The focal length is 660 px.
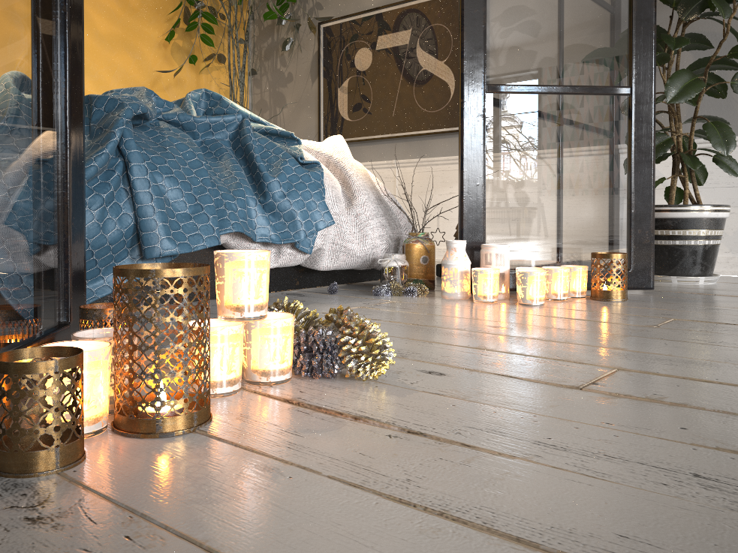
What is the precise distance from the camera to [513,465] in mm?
668

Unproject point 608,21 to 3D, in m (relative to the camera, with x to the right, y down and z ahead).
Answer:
(0.78, -0.83, 2.10)

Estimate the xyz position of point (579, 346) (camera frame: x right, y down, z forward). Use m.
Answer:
(0.40, 0.13, 1.28)

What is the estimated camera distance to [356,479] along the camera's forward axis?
64 centimetres

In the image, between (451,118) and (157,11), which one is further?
(157,11)

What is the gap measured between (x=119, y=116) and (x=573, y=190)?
139cm

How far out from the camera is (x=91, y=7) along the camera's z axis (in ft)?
12.5

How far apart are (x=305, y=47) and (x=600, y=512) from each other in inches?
168

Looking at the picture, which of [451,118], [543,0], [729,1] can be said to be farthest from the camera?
[451,118]

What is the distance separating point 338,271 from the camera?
7.85 ft

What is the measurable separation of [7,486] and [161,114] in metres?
1.59

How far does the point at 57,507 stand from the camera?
1.88ft

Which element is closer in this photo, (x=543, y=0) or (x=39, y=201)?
(x=39, y=201)

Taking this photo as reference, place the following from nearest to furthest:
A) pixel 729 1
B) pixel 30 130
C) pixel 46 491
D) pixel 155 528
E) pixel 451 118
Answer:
pixel 155 528, pixel 46 491, pixel 30 130, pixel 729 1, pixel 451 118

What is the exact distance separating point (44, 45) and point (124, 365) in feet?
1.72

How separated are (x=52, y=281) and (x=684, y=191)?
227 cm

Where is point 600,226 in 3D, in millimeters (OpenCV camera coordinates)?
(755, -164, 2157)

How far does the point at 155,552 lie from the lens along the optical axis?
0.50m

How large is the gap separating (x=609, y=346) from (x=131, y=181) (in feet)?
3.77

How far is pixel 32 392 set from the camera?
63cm

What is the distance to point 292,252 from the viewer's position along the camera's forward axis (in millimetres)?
2047

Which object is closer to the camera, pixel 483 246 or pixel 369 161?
pixel 483 246

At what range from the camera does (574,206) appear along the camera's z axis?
214cm
